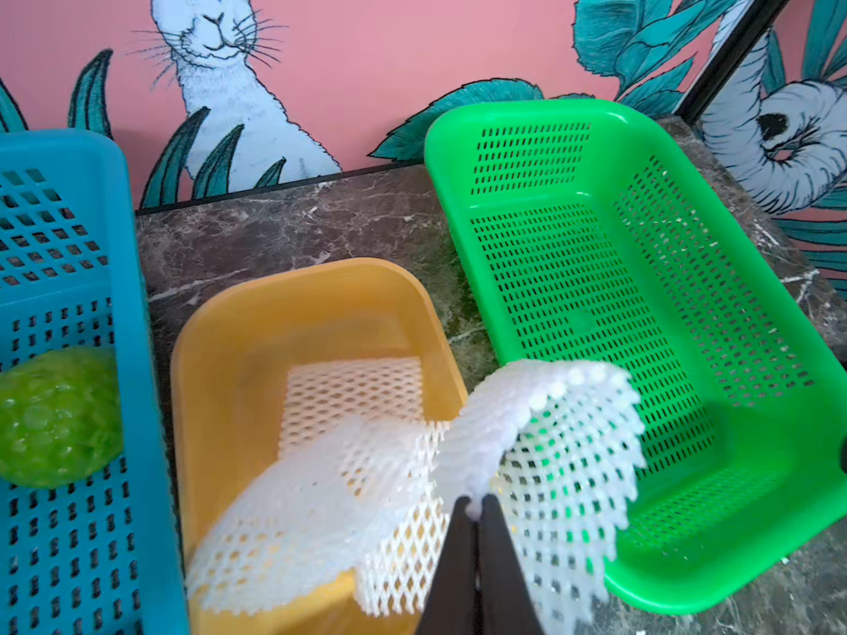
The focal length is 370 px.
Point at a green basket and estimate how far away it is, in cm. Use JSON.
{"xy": [613, 265], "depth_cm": 41.8}
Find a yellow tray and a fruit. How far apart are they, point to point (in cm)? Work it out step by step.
Yellow tray: at (350, 309), depth ≈ 31.1 cm
Fruit: at (46, 418), depth ≈ 19.5 cm
Difference in the image plane ≈ 13.1 cm
Depth difference = 31.1 − 19.5 = 11.6 cm
Total distance = √(difference in the image plane² + depth difference²) = √(13.1² + 11.6²) = 17.5 cm
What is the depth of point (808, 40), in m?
0.489
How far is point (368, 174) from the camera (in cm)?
40.7
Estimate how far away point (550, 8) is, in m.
0.394
